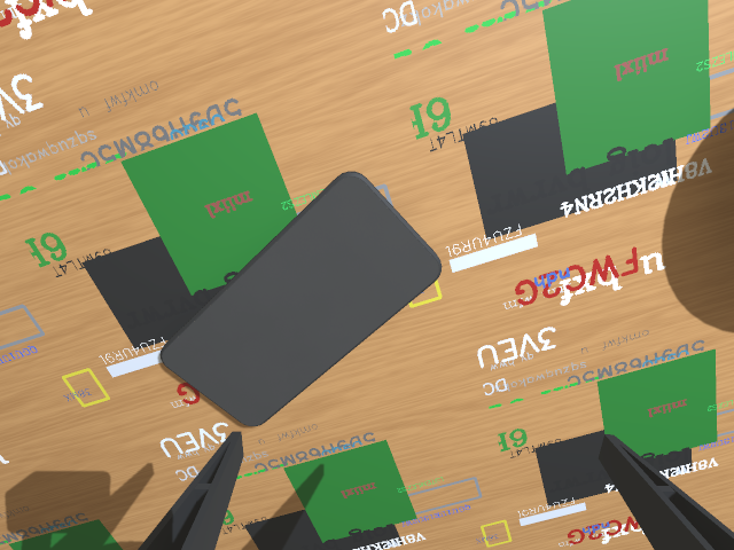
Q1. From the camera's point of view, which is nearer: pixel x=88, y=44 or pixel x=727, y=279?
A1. Pixel x=88, y=44.

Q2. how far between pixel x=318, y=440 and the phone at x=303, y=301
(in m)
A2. 0.106 meters.

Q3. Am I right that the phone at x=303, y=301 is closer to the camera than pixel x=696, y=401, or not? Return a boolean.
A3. True

